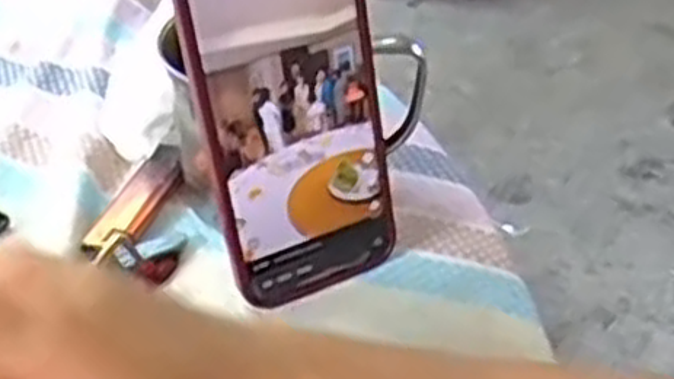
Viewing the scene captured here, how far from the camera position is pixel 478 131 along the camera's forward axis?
6.291 feet

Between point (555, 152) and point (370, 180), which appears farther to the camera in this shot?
point (555, 152)

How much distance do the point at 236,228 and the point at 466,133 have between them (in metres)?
1.62

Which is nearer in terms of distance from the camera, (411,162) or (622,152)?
(411,162)

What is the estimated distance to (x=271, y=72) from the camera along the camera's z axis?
39.9 centimetres

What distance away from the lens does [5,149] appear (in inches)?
20.98

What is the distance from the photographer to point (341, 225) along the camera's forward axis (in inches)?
17.43

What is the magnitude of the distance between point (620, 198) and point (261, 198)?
1461mm

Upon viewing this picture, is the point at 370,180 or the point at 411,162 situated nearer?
the point at 370,180

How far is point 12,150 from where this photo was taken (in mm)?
532

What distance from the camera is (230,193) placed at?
0.41 metres

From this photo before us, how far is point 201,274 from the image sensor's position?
45.3 cm

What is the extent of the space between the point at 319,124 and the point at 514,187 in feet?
4.73

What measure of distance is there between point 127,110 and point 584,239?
4.124 ft

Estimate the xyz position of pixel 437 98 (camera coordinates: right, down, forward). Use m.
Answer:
(0.204, -0.185, 2.032)

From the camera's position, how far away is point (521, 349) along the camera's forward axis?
43.0 centimetres

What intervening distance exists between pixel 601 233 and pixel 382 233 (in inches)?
51.43

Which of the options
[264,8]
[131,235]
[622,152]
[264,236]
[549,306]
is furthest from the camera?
[622,152]

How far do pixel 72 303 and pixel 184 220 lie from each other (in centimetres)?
22.0

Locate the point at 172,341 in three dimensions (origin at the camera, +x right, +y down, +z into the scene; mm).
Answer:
(-45, 42, 277)

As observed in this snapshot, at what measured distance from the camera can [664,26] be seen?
2.21 metres

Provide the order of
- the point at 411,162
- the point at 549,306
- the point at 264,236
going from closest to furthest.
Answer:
the point at 264,236
the point at 411,162
the point at 549,306

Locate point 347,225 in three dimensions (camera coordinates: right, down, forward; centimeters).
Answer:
(0.5, 1.6, 44.5)
